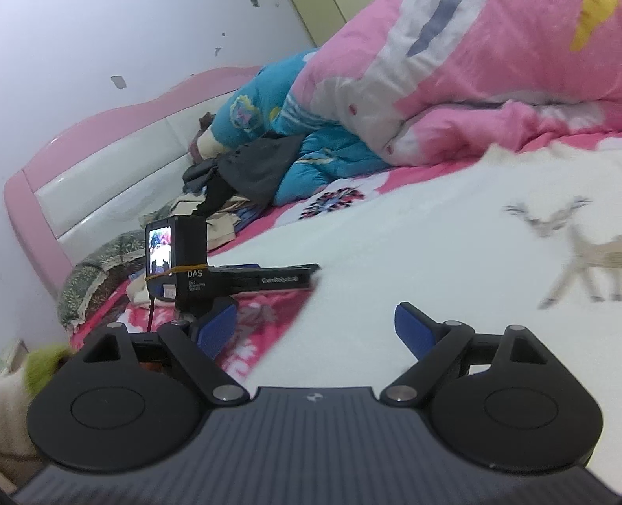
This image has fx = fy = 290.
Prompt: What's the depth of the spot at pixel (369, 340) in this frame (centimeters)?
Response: Approximately 20.1 centimetres.

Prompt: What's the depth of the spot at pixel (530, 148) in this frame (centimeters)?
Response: Approximately 32.3 centimetres.

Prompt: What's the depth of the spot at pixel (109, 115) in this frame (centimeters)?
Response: Approximately 84.7 centimetres.

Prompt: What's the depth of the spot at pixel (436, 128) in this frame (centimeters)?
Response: Approximately 40.5 centimetres.

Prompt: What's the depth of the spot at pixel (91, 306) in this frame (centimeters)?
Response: Approximately 55.1 centimetres.

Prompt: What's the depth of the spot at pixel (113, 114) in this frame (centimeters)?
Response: Approximately 86.0 centimetres.

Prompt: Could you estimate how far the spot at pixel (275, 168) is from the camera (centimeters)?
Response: Approximately 62.6 centimetres.

